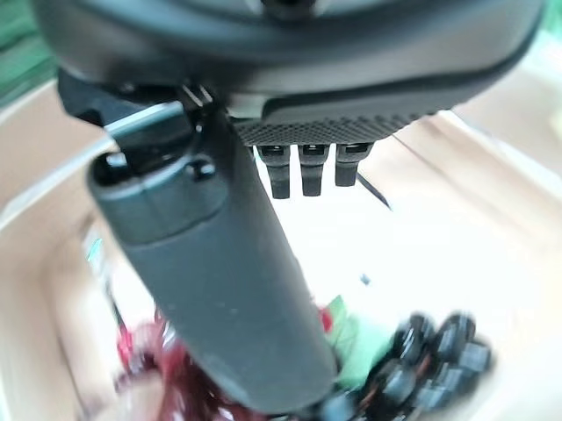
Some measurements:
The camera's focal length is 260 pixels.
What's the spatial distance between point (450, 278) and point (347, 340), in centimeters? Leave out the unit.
9.1
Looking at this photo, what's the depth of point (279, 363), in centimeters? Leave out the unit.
8.7
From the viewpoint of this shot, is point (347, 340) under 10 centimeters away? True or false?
false
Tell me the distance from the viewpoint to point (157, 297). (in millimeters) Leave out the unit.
64
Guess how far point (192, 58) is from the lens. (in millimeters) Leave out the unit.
45
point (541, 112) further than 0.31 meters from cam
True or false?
false
